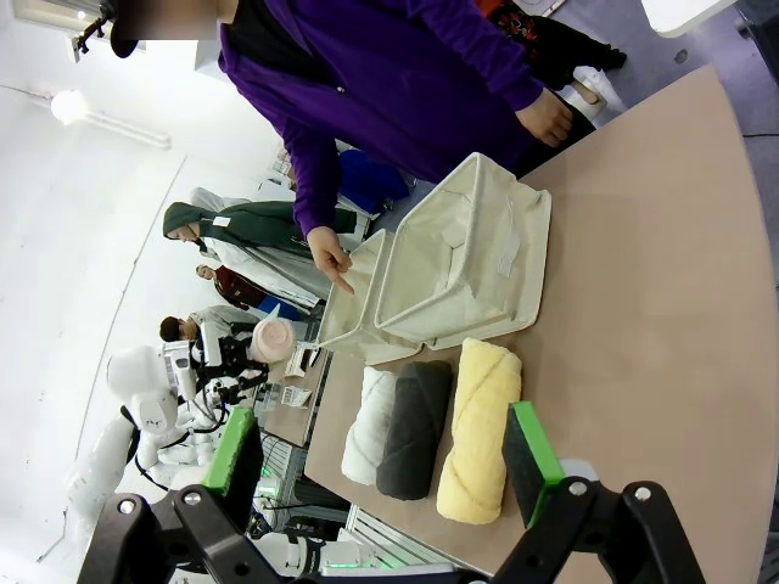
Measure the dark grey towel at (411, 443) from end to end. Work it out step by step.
Actual span ≈ 20.9 cm
Opposite edges: (399, 497), (429, 363)
Span in the image = √((429 − 399)² + (497 − 363)²) = 137 px
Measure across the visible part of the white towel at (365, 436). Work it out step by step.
Actual span ≈ 20.6 cm
Opposite edges: (356, 482), (380, 372)
Span in the image = √((380 − 356)² + (482 − 372)²) = 113 px
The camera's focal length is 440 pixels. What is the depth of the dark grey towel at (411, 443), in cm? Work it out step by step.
Distance = focal length × actual span / span in the image = 440 × 20.9 / 137 = 67.1 cm
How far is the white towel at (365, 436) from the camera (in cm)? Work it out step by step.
Distance = focal length × actual span / span in the image = 440 × 20.6 / 113 = 80.2 cm
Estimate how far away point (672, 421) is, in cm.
33.0
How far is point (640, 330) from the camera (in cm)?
40.1
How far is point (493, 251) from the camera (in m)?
0.56
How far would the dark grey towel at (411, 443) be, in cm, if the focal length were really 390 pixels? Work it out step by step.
Distance = focal length × actual span / span in the image = 390 × 20.9 / 137 = 59.5 cm
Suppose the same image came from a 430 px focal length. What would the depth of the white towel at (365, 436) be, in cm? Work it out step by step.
Distance = focal length × actual span / span in the image = 430 × 20.6 / 113 = 78.4 cm
